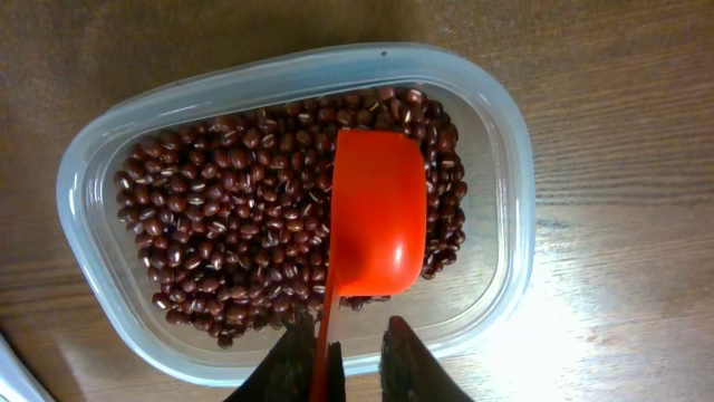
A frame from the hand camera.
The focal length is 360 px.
quick check: the container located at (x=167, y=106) left or right of the tool tip
A. right
B. left
Answer: B
what is distance of the container to the camera
A. 65 mm
B. 114 mm
Answer: B
From the hand camera, give the container's vertical offset from the gripper centerline.
A. down by 51 mm
B. up by 51 mm
Answer: B
